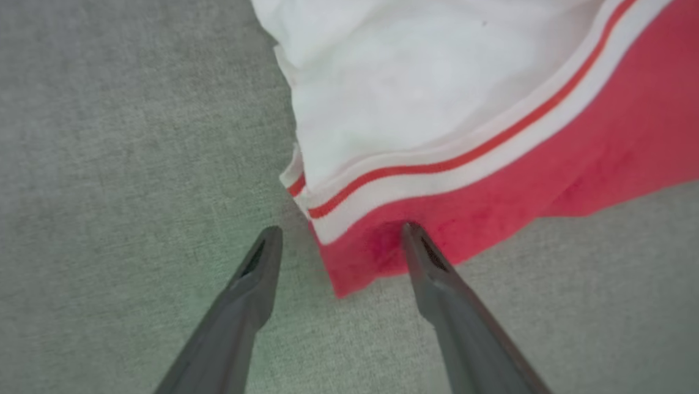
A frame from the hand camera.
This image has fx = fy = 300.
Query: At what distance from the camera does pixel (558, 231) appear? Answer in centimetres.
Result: 12.6 centimetres
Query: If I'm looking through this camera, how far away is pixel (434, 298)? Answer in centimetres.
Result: 7.5 centimetres
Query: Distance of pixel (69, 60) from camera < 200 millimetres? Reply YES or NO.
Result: YES
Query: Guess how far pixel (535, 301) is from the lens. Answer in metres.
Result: 0.129 metres
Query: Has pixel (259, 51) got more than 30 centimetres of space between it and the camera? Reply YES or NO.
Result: NO
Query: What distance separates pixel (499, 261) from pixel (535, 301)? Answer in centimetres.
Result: 2.7 centimetres
